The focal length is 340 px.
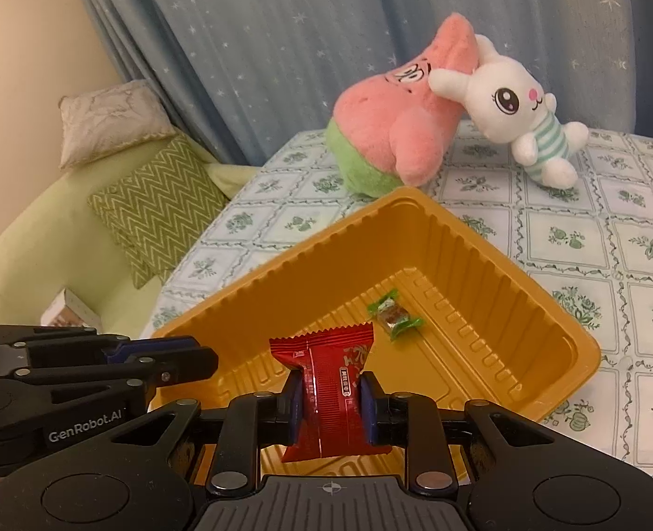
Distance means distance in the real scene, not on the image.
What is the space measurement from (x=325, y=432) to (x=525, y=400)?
0.156 meters

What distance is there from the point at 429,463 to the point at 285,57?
3.089 ft

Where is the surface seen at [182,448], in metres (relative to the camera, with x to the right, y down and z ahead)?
(-0.033, 0.041, 0.067)

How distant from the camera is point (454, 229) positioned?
0.245 metres

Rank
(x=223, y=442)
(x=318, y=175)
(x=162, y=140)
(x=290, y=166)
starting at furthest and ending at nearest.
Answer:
1. (x=162, y=140)
2. (x=290, y=166)
3. (x=318, y=175)
4. (x=223, y=442)

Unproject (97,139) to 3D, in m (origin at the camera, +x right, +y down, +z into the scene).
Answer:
(-0.780, -0.447, 0.955)

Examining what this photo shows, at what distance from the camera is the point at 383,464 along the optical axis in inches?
8.09

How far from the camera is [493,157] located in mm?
415

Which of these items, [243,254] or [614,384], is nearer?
[614,384]

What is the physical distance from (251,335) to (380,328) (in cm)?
11.2

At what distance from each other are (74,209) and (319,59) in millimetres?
903

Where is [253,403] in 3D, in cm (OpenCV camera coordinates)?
(-1.9, 3.6, 8.6)

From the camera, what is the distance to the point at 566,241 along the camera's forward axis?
280 millimetres

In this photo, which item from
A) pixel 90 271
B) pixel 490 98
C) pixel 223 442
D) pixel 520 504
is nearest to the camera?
pixel 520 504

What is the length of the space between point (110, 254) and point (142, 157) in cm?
35.4

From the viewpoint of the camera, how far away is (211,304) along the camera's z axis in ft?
0.908

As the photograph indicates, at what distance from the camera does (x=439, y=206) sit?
26.5 cm

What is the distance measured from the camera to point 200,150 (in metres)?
1.195

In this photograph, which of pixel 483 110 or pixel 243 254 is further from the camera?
pixel 243 254

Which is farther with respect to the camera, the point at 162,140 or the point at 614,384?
the point at 162,140

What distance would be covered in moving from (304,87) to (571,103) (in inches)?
25.07

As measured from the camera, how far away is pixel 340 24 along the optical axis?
24.95 inches

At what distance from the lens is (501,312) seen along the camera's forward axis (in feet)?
0.714
